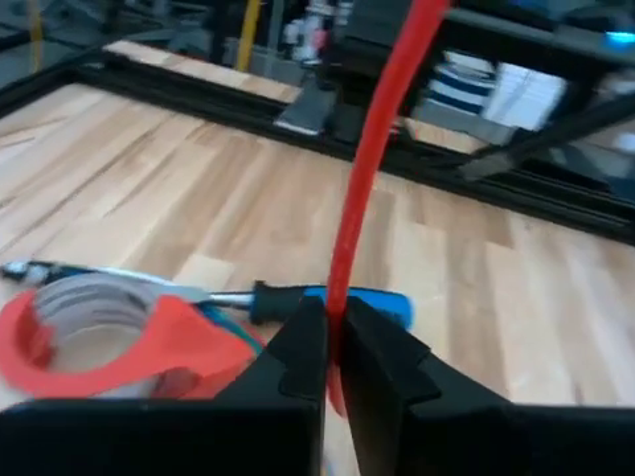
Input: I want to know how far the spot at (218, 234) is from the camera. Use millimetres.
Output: 378 millimetres
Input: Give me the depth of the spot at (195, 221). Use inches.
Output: 15 inches
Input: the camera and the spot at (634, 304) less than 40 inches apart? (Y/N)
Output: Y
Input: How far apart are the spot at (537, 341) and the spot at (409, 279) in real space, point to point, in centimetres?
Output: 11 centimetres
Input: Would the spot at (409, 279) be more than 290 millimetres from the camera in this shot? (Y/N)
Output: Y
